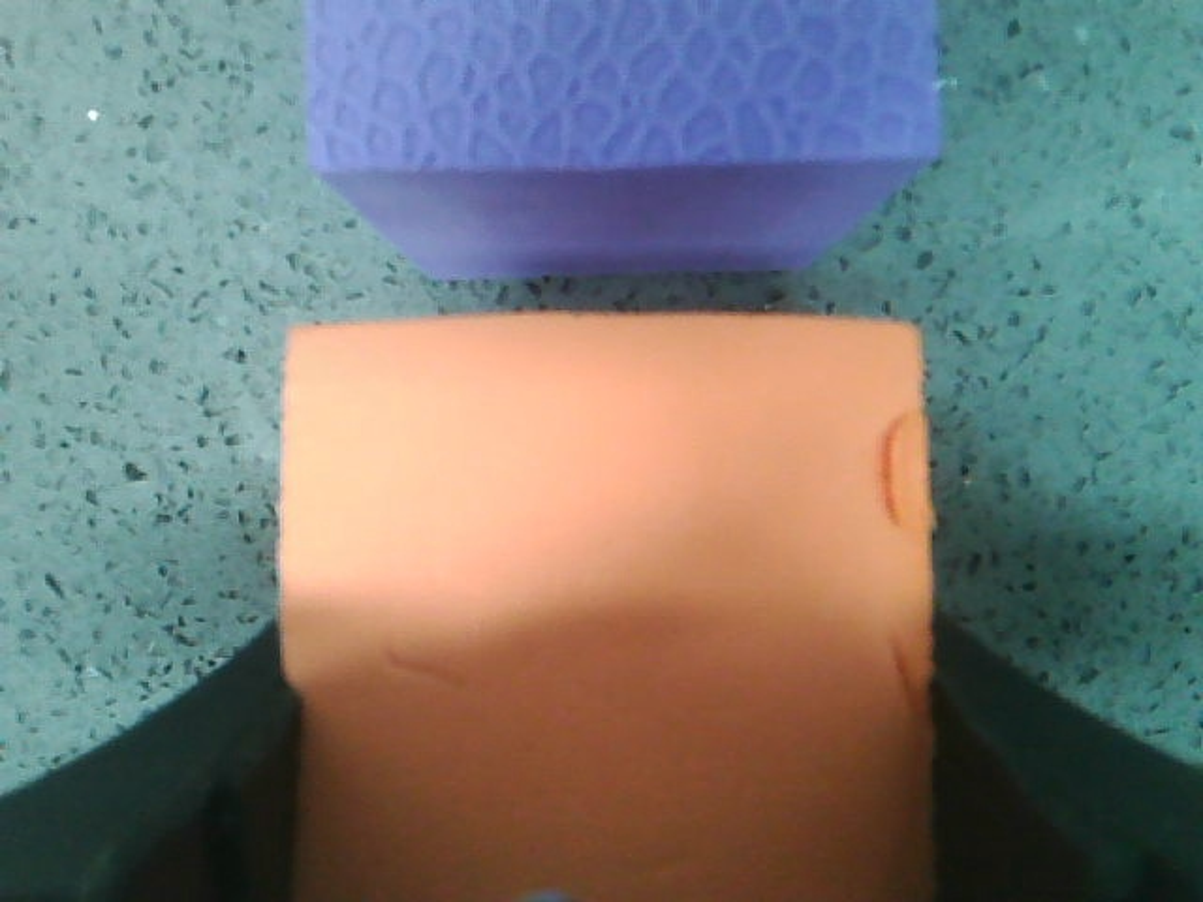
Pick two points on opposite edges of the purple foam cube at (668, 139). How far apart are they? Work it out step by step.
Actual size: about 6.0 cm
Edges: (309, 139), (938, 139)
Size in the image = 938 - 309 = 629 px
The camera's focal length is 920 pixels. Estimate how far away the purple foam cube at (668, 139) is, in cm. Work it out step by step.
Distance from the camera = focal length * actual size / size in the image = 920 * 6.0 / 629 = 8.8 cm
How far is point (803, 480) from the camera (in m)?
0.084
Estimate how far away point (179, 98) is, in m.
0.150
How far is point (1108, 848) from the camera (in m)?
0.062
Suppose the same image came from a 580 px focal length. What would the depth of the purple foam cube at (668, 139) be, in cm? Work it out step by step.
Distance from the camera = focal length * actual size / size in the image = 580 * 6.0 / 629 = 5.5 cm
